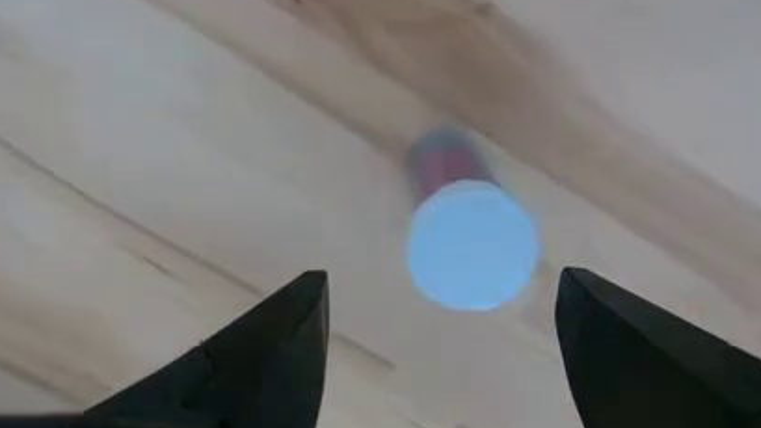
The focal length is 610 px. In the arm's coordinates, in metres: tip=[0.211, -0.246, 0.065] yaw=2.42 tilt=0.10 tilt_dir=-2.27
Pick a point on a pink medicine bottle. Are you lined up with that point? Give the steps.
Pink medicine bottle: at (473, 242)
Spot straight below the gripper: (443, 265)
Gap right in the image ≈ 0.006 m
Gap up in the image ≈ 0.005 m
Image right, in the arm's axes = (cos(yaw), sin(yaw)) = (cos(2.42), sin(2.42)) = (-0.751, 0.661)
Image up, in the arm's axes = (-sin(yaw), cos(yaw)) = (-0.661, -0.751)
Move = gap right × image right + gap up × image up = 0.006 × (-0.751, 0.661) + 0.005 × (-0.661, -0.751) = (-0.008, 0.000) m
New position = tip + move = (0.211, -0.246) + (-0.008, 0.000) = (0.203, -0.246) m
Length of the move = √((-0.008)² + 0.000²) = 0.008 m
Lined up (within 0.02 m)? 0.008 < 0.02, so yes
